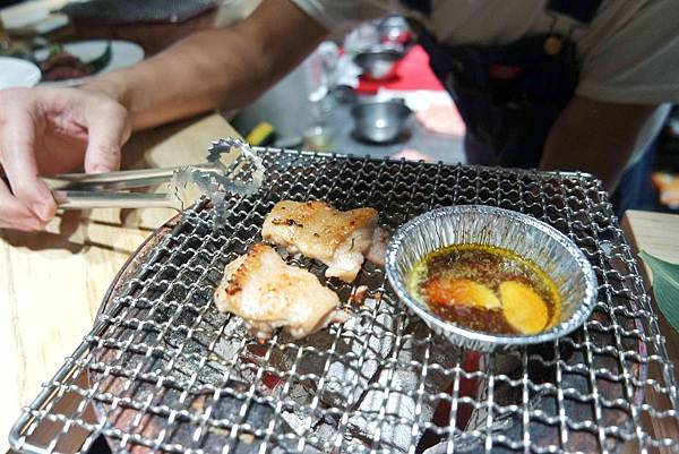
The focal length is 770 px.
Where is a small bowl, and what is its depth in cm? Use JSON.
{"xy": [501, 237], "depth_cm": 39.4}
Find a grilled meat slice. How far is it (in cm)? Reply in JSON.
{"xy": [275, 296], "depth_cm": 35.0}
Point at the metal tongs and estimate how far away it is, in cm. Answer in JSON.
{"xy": [208, 179], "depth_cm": 41.4}
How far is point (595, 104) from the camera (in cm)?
53.8
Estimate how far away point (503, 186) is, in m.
0.433
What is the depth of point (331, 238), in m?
0.384
